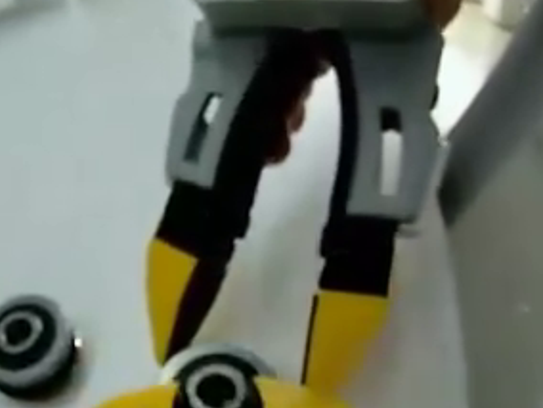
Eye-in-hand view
Which sits closer to the camera, pixel [498, 399] or pixel [182, 140], in this frame? Use a full sentence.
Answer: Measured from the camera, the closer of pixel [498, 399] and pixel [182, 140] is pixel [182, 140].
What distance is the small metal wheel at [220, 397] from the camera at? (Unit: inches) Use a full sentence.
Answer: Relative to the camera, the small metal wheel at [220, 397] sits at a depth of 4.8 in.
